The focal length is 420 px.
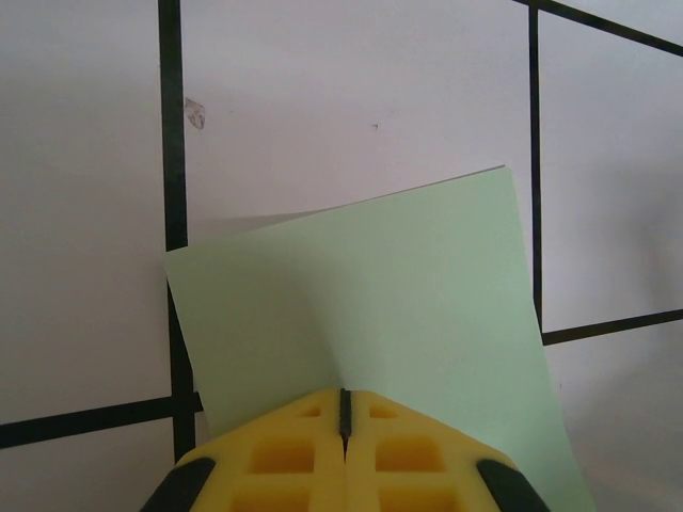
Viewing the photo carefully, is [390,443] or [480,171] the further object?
[480,171]

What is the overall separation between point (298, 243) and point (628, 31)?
141 mm

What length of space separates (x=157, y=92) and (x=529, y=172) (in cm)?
9.9

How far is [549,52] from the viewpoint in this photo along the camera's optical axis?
124 mm

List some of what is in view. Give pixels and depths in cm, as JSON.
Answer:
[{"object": "sheet", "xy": [374, 298], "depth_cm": 9.6}]

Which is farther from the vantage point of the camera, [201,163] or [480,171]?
[480,171]

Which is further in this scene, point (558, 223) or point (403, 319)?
point (558, 223)

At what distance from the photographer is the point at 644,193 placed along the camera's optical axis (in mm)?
148

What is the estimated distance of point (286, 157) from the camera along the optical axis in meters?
0.089

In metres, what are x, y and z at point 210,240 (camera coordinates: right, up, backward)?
(-0.025, 0.003, -0.082)

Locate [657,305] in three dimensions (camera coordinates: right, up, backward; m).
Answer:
(0.116, -0.017, -0.153)

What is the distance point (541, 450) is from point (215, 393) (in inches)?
3.95

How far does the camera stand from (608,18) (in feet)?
0.450

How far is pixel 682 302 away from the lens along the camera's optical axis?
16.0 centimetres

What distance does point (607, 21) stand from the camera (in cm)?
13.7

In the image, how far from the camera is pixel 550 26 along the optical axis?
125 millimetres

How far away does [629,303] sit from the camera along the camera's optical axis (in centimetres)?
14.5

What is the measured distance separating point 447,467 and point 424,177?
0.218 ft
